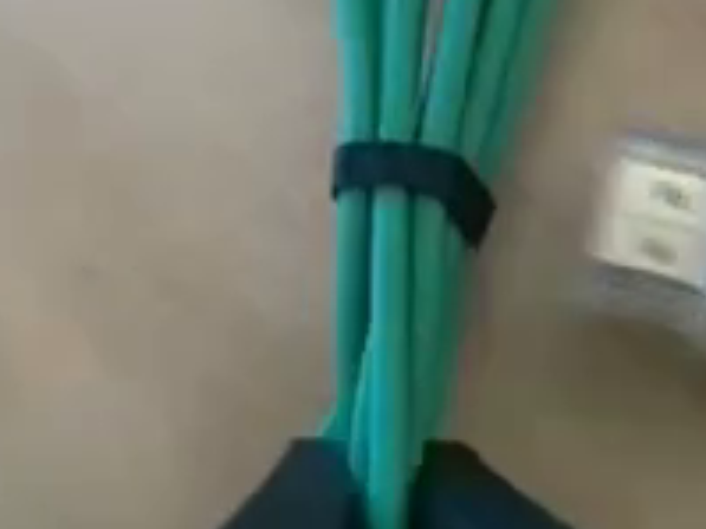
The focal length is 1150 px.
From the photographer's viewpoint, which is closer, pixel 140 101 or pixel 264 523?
pixel 264 523

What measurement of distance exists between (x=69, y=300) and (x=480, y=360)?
0.134ft

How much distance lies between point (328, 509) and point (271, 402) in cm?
2.2

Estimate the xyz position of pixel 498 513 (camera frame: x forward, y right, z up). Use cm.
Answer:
(8.7, 1.1, -1.9)

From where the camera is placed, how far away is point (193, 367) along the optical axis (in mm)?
109

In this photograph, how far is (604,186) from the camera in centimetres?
10.1

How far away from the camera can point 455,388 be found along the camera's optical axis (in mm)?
103

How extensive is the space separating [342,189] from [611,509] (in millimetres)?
36

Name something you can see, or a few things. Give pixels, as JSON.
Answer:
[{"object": "dark tie", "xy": [413, 175]}]

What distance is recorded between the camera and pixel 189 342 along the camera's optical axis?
0.109 meters

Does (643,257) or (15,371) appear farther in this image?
(15,371)

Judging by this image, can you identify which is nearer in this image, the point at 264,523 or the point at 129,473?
the point at 264,523

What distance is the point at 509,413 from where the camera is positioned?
0.102 metres

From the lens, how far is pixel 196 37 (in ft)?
0.361

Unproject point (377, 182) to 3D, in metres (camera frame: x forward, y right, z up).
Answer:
(0.098, 0.002, 0.007)

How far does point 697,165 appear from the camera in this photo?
0.090 m

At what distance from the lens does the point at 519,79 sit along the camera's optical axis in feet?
0.333
